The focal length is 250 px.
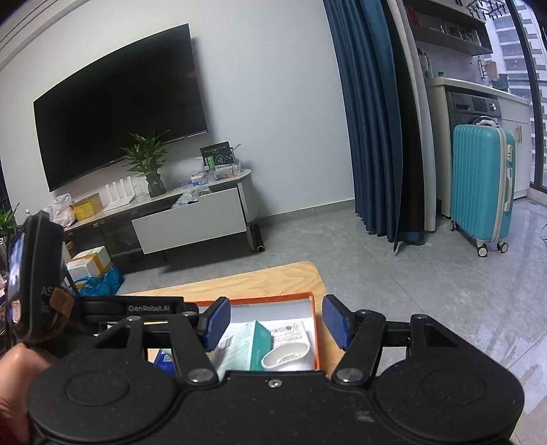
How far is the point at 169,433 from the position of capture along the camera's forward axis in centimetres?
3.7

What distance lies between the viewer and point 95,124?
4.160 feet

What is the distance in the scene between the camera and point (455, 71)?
1.45 m

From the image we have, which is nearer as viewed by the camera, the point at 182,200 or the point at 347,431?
the point at 347,431

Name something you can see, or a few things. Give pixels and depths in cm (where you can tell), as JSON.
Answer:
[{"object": "teal carton", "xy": [262, 344]}, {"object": "TV", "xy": [116, 103], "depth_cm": 124.5}, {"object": "box", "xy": [312, 329]}]

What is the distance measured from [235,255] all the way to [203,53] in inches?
51.76

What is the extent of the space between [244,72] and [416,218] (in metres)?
1.31

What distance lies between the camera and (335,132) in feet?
5.02

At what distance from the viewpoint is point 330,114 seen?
1.48m

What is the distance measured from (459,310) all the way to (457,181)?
724mm

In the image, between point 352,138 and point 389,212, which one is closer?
point 389,212

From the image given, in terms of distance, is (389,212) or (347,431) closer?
(347,431)

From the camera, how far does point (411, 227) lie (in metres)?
1.16

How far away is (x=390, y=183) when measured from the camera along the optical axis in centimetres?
113.8

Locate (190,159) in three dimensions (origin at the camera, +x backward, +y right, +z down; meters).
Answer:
(-1.536, -0.546, -0.520)

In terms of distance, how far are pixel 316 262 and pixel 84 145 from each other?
5.561 ft

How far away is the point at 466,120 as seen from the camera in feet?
3.59

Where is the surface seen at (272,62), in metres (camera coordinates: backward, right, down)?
(-1.324, -0.015, -1.116)
